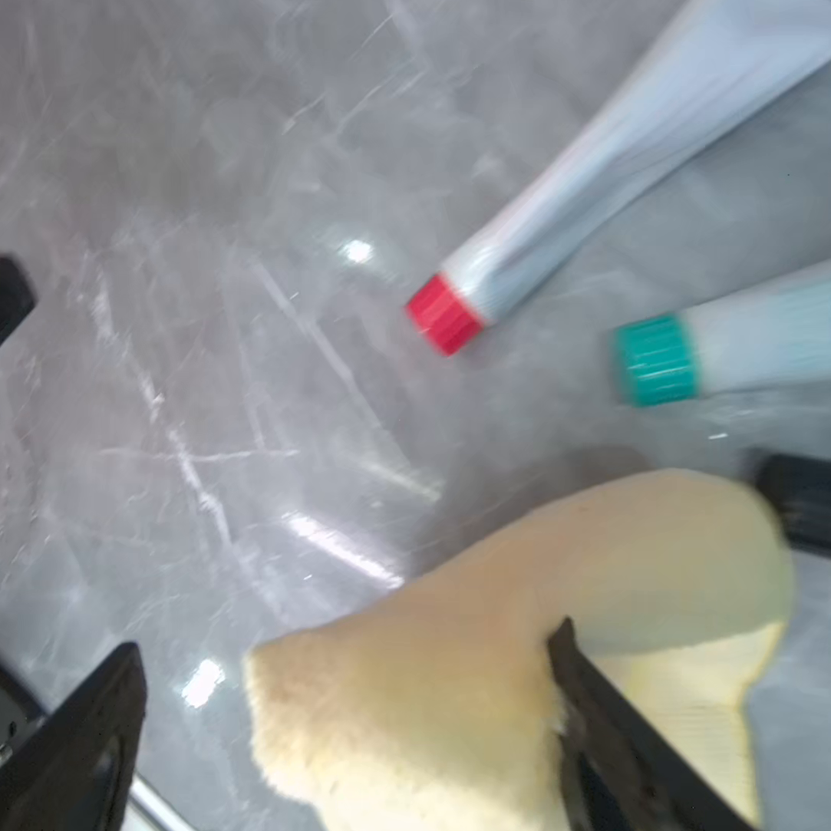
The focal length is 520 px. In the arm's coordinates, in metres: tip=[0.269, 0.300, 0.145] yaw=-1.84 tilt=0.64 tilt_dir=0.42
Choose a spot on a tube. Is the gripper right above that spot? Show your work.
Tube: at (763, 24)
Spot straight below the gripper: (486, 513)
Gap right in the image ≈ 0.093 m
Gap up in the image ≈ 0.167 m
Image right, in the arm's axes = (cos(yaw), sin(yaw)) = (cos(-1.84), sin(-1.84)) = (-0.266, -0.964)
Image up, in the arm's axes = (-sin(yaw), cos(yaw)) = (0.964, -0.266)
Move = gap right × image right + gap up × image up = 0.093 × (-0.266, -0.964) + 0.167 × (0.964, -0.266) = (0.136, -0.134) m
Target = tip + move = (0.269, 0.300) + (0.136, -0.134) = (0.405, 0.166) m
Length of the move = √(0.136² + (-0.134)²) = 0.191 m
Lined up (within 0.02 m)? 0.191 ≥ 0.02, so no
